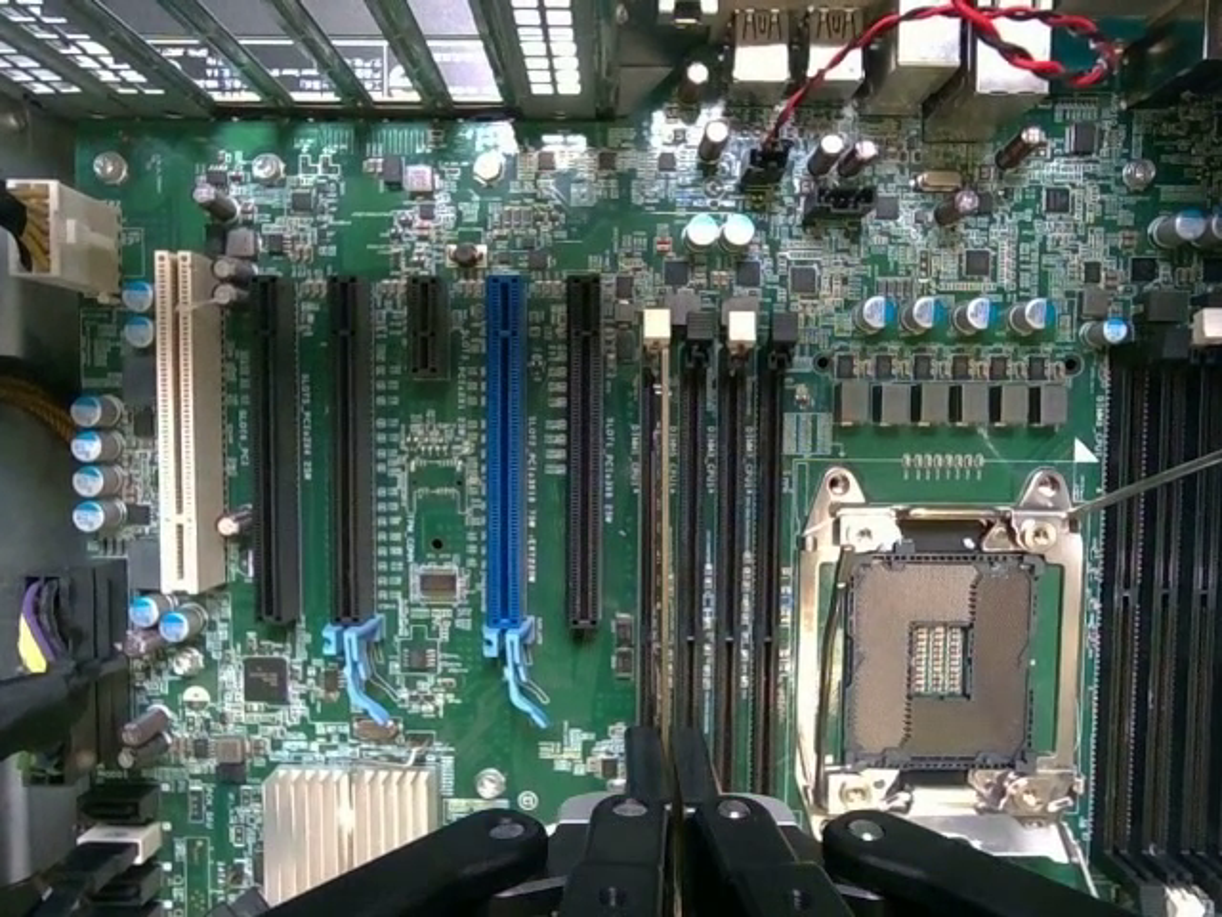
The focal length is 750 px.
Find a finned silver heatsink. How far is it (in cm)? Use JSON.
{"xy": [333, 820], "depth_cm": 20.0}
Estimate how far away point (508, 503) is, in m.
0.20
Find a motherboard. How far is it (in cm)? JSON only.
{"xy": [527, 440], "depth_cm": 20.2}
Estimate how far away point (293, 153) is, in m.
0.20
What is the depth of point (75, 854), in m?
0.20
